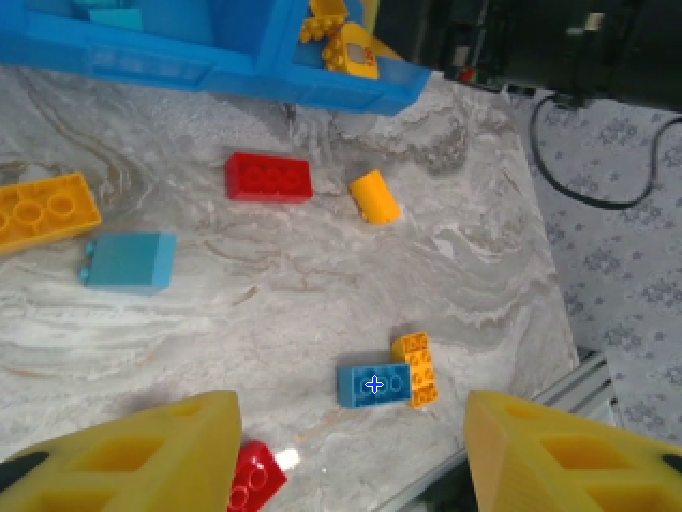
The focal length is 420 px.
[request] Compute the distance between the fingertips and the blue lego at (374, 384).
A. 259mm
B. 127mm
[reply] A
